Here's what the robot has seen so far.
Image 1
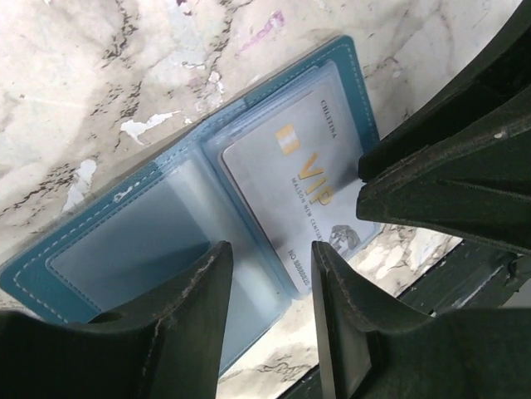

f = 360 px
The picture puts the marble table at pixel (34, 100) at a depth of 11.2 cm.
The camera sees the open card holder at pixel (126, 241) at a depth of 13.4 cm.
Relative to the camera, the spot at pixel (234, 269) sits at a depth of 15.9 cm.
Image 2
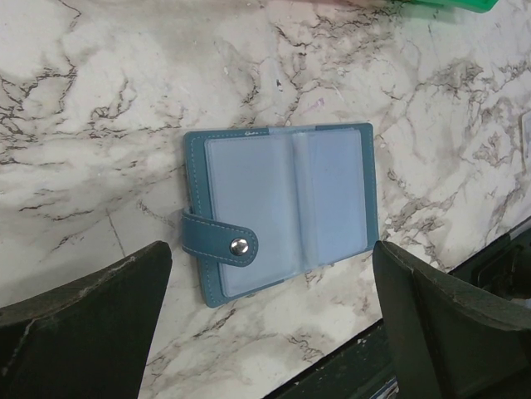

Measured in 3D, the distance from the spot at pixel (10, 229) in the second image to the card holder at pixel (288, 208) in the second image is 14.9 cm.
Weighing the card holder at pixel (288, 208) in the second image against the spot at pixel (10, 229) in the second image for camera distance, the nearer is the spot at pixel (10, 229) in the second image.
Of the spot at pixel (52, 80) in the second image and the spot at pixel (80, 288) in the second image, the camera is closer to the spot at pixel (80, 288) in the second image.
